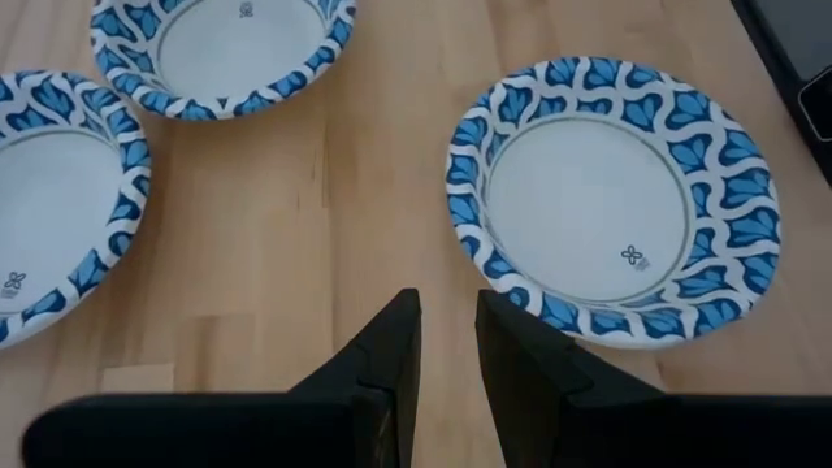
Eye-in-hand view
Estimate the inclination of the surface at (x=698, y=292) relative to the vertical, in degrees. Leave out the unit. 30
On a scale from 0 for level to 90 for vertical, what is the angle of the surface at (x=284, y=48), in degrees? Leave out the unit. 6
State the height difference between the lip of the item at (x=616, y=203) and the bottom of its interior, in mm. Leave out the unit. 40
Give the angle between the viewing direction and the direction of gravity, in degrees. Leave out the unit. 23
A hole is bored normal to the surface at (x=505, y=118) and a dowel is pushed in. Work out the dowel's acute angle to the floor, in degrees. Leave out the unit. 28
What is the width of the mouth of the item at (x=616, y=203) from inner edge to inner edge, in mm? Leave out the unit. 167
